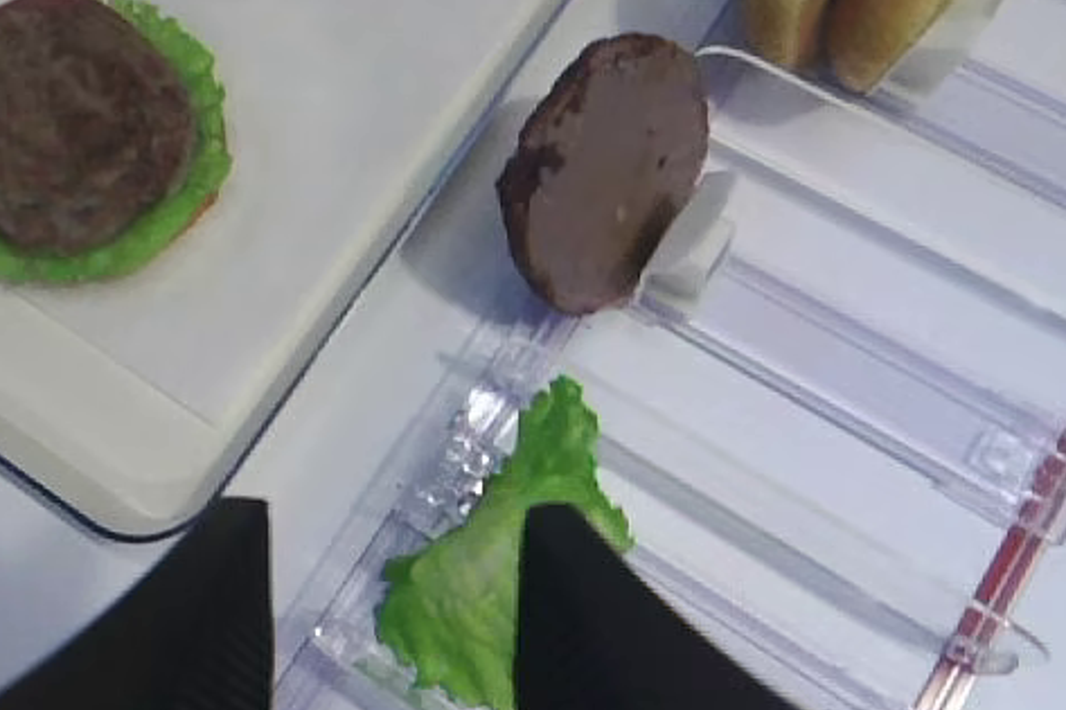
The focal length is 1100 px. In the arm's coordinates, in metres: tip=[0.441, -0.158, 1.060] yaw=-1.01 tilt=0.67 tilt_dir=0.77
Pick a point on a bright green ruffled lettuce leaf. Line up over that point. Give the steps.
Bright green ruffled lettuce leaf: at (487, 553)
Spot straight below the gripper: (523, 615)
Offset right in the image ≈ -0.006 m
Offset up in the image ≈ 0.015 m
Image right, in the arm's axes = (cos(yaw), sin(yaw)) = (cos(-1.01), sin(-1.01)) = (0.532, -0.847)
Image up, in the arm's axes = (-sin(yaw), cos(yaw)) = (0.847, 0.532)
Move = offset right · image right + offset up · image up = -0.006 · (0.532, -0.847) + 0.015 · (0.847, 0.532) = (0.010, 0.013) m
Target = tip + move = (0.441, -0.158) + (0.010, 0.013) = (0.451, -0.145) m
Distance to move = √(0.010² + 0.013²) = 0.016 m
Lined up before the move (within 0.02 m)? 0.016 < 0.02, so yes
